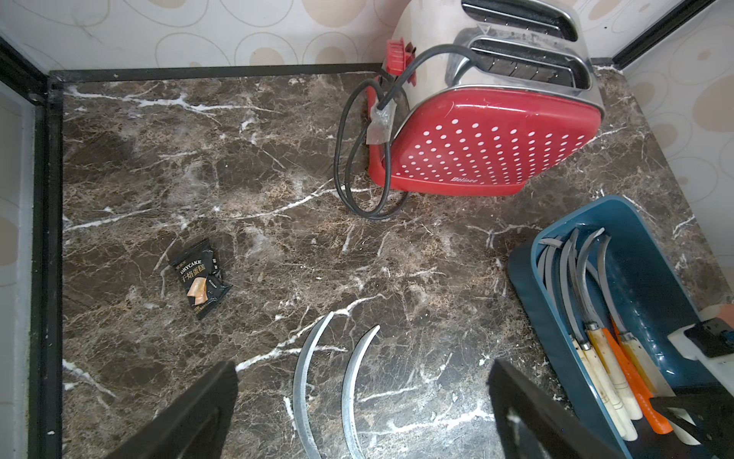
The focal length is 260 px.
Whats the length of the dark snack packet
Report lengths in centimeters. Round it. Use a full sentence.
The longest measurement of the dark snack packet is around 8 cm.
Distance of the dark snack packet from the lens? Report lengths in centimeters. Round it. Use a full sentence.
The image puts the dark snack packet at a depth of 31 cm.
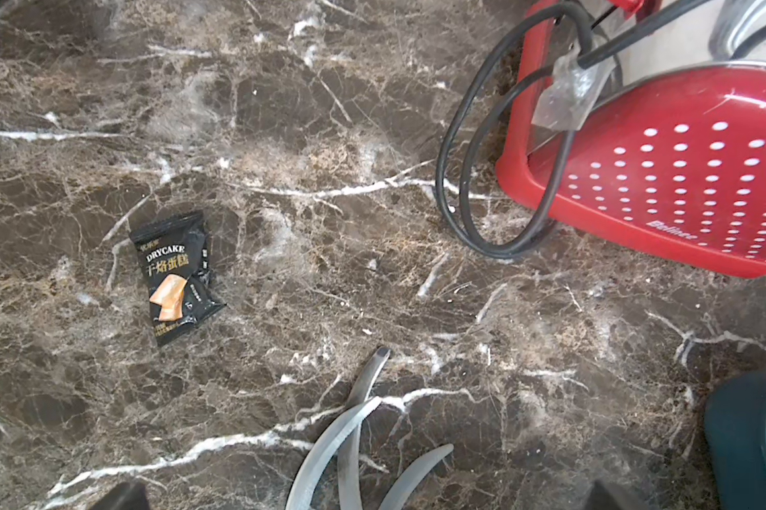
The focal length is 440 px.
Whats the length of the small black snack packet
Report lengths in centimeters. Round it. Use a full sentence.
The longest measurement of the small black snack packet is around 8 cm.
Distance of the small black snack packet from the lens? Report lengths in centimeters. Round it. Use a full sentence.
The image puts the small black snack packet at a depth of 31 cm.
